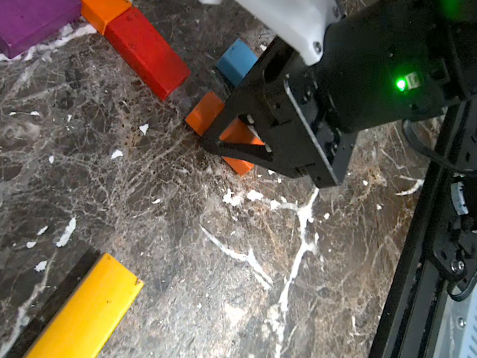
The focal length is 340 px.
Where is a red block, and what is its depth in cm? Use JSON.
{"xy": [133, 34], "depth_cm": 24.1}
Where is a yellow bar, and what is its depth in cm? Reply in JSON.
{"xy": [65, 348], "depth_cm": 17.7}
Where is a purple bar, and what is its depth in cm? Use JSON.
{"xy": [39, 5], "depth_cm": 21.6}
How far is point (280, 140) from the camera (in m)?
0.181
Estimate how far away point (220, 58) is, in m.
0.292
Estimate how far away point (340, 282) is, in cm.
29.2
